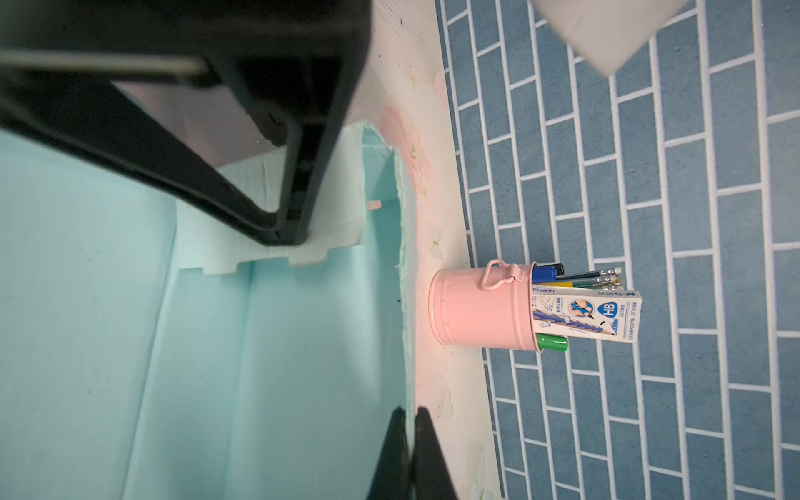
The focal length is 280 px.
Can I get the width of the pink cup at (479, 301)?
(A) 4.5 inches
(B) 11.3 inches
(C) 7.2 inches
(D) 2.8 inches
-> (A) 4.5 inches
